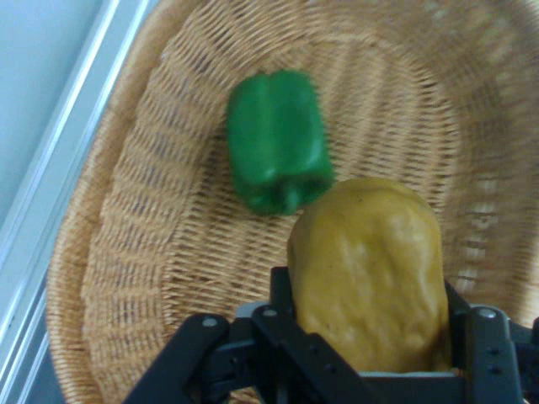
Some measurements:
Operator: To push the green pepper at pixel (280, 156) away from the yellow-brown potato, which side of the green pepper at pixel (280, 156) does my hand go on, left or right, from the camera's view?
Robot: right
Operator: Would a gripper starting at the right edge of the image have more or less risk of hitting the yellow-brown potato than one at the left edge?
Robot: more
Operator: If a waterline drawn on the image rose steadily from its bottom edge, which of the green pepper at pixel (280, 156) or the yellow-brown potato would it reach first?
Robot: the yellow-brown potato
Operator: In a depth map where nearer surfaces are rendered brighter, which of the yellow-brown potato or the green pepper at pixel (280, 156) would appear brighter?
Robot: the yellow-brown potato
